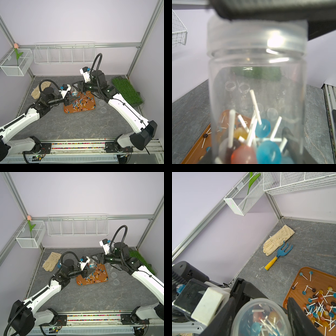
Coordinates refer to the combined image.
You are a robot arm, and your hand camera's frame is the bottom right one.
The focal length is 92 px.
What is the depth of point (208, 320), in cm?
9.5
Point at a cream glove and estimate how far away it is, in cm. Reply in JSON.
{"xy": [278, 238], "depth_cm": 65.8}
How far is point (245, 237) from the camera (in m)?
0.710
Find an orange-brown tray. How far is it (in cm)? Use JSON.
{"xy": [329, 281], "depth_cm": 37.0}
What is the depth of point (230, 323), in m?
0.081
